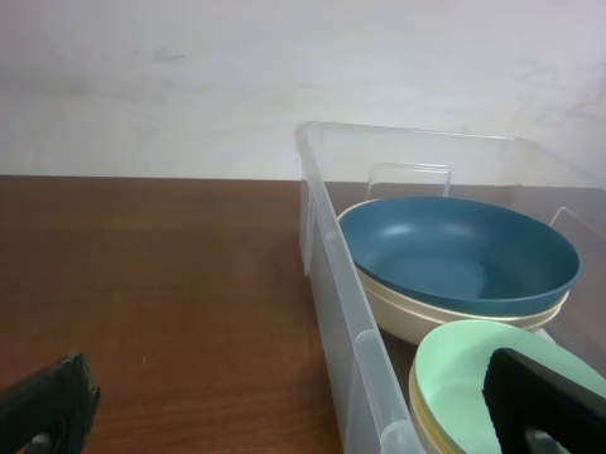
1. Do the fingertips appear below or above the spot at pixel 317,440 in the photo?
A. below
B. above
B
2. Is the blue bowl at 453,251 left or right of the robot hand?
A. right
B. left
A
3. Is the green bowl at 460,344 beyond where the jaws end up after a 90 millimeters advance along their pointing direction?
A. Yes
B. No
A
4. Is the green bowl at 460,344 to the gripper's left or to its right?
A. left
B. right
B
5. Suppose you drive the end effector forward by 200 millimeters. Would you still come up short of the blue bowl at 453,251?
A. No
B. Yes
B
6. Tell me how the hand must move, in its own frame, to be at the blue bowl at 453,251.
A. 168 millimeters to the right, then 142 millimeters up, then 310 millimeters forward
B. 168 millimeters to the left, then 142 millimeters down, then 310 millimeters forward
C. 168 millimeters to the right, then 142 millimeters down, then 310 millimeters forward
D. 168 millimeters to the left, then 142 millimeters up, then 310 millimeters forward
C
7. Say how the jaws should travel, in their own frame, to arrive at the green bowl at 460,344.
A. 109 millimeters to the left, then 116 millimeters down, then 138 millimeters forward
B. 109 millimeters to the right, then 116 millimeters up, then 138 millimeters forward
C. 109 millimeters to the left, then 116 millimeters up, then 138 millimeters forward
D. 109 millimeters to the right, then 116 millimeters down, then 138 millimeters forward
D
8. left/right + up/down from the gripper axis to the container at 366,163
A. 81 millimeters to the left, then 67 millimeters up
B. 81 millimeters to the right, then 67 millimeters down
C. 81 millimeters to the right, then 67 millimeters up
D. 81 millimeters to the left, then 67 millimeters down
B
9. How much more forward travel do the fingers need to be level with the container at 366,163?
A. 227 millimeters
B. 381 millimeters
B
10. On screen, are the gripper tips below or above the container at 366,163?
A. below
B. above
A
